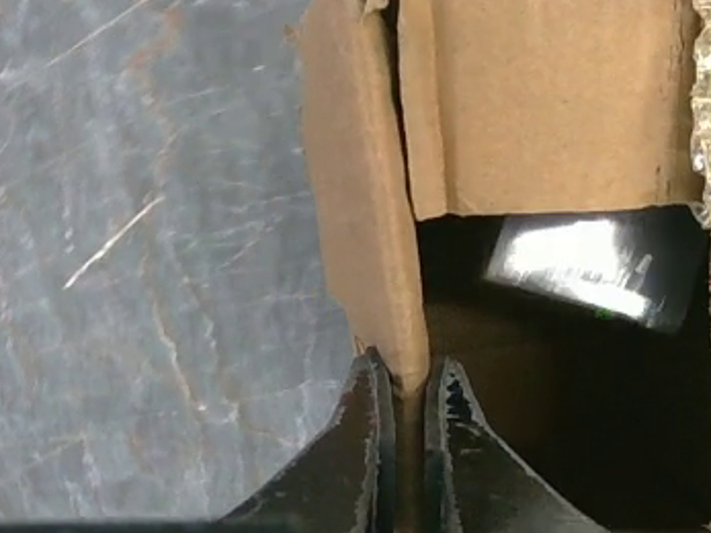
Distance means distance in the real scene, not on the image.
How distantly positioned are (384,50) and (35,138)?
303 millimetres

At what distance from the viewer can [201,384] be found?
1.295ft

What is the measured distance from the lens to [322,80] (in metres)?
0.138

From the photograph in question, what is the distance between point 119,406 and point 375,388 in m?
0.308

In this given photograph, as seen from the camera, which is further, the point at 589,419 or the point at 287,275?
the point at 287,275

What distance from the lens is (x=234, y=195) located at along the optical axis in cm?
37.3

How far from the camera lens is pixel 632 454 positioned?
0.779 ft

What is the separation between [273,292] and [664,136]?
26.9cm

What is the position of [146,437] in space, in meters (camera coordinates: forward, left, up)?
(0.406, 0.102, -0.085)

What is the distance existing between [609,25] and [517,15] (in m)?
0.014

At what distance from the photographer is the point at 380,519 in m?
0.078

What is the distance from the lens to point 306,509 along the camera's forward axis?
0.083 metres

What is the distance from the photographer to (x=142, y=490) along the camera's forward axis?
0.412 metres

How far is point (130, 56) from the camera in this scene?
0.370 m

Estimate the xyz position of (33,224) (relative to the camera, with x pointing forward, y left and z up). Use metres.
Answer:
(0.395, 0.152, 0.020)

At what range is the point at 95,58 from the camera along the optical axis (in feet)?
1.226

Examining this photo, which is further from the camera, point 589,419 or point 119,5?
point 119,5

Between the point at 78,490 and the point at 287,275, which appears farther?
the point at 78,490

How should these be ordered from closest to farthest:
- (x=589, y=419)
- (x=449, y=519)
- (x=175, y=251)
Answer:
(x=449, y=519), (x=589, y=419), (x=175, y=251)

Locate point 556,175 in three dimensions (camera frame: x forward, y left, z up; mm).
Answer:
(130, -33, 15)

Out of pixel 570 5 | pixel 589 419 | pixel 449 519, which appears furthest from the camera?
pixel 589 419

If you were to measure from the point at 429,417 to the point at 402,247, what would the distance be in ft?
0.094

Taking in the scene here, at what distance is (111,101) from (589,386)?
251 millimetres
